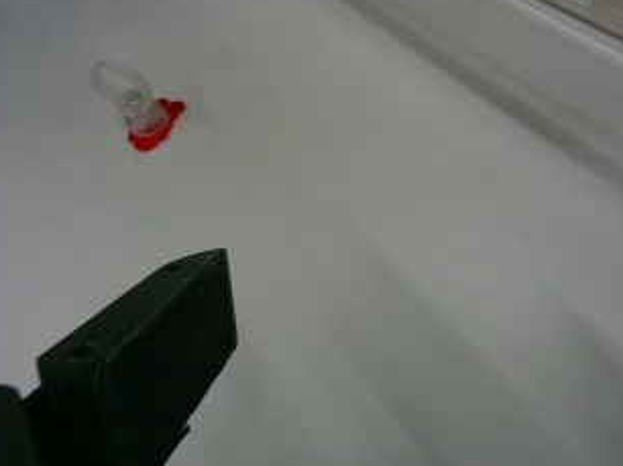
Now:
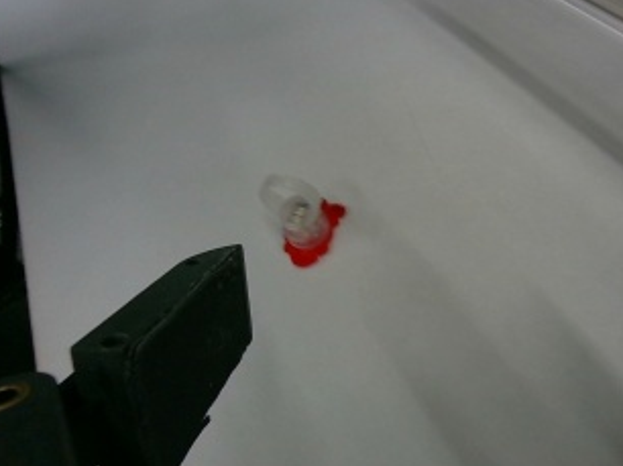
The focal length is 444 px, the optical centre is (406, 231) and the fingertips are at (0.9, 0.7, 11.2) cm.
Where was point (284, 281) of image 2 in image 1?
[125, 163]
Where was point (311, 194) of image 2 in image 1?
[142, 83]
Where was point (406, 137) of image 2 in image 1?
[242, 46]
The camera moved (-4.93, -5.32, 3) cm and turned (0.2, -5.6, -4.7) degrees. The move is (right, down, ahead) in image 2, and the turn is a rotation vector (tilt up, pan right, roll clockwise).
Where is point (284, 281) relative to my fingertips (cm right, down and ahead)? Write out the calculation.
Match in image 1: (125, 163)
Lens distortion: small
Without the rotation = (125, 163) rotated by (-0.2, 5.6, 4.7) degrees = (188, 148)
Shift in y = 148 − 281 = -133 px
Pixels from centre = 148 − 231 = -83 px
Depth = (focal length × move down − pixels from centre × move ahead) ÷ shift = (444 × (-5.32) − (-83) × 3) ÷ (-133) = (-2362.08 − (-249)) ÷ (-133) = -2113.08 ÷ (-133) = 15.9 cm
Right of the camera = (x − centre x) × depth ÷ focal length = (284 − 406) × 15.9 ÷ 444 = -4.4 cm
Down from the camera = (y − centre y) × depth ÷ focal length = (281 − 231) × 15.9 ÷ 444 = 1.8 cm
Offset = (right, down, depth) − fingertips = (-4.4, 1.8, 15.9) − (0.9, 0.7, 11.2) = (-5.3, 1.1, 4.7) cm
Between the fingers? no
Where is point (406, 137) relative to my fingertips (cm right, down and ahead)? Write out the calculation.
Match in image 1: (242, 46)
Lens distortion: small
Without the rotation = (242, 46) rotated by (-0.2, 5.6, 4.7) degrees = (305, 42)
Shift in x = 305 − 406 = -101 px
Pixels from centre = 305 − 406 = -101 px
Depth = (focal length × move right − pixels from centre × move ahead) ÷ shift = (444 × (-4.93) − (-101) × 3) ÷ (-101) = (-2188.92 − (-303)) ÷ (-101) = -1885.92 ÷ (-101) = 18.7 cm
Right of the camera = (x − centre x) × depth ÷ focal length = (406 − 406) × 18.7 ÷ 444 = 0.0 cm
Down from the camera = (y − centre y) × depth ÷ focal length = (137 − 231) × 18.7 ÷ 444 = -4.0 cm
Offset = (right, down, depth) − fingertips = (0.0, -4.0, 18.7) − (0.9, 0.7, 11.2) = (-0.9, -4.7, 7.5) cm
Between the fingers? no
